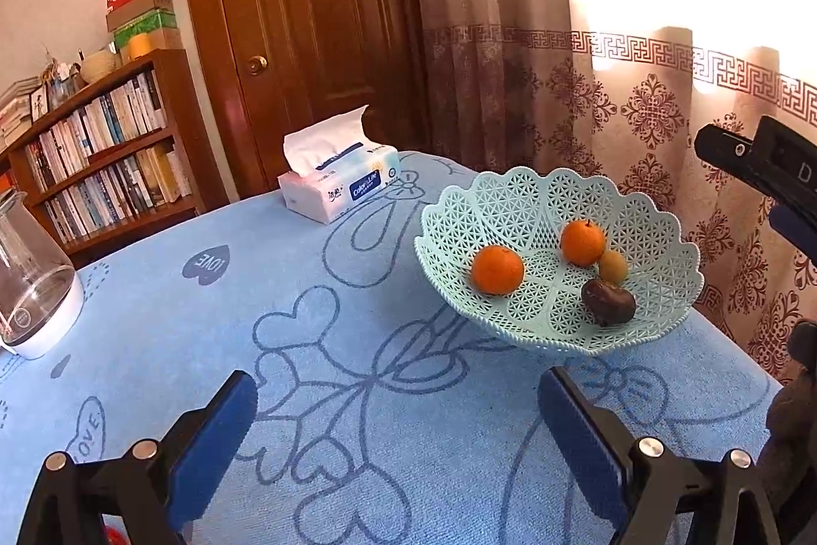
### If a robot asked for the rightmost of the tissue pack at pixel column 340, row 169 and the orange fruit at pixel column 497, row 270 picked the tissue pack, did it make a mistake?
yes

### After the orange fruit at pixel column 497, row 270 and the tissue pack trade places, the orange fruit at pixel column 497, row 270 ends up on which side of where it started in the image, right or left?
left

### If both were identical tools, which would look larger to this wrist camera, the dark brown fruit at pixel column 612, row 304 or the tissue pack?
the dark brown fruit

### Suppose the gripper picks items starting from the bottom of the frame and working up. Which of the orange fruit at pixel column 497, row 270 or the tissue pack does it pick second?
the tissue pack

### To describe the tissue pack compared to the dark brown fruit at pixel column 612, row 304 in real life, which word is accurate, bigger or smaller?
bigger

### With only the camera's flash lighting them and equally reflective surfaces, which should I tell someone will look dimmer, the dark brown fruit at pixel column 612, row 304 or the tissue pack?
the tissue pack

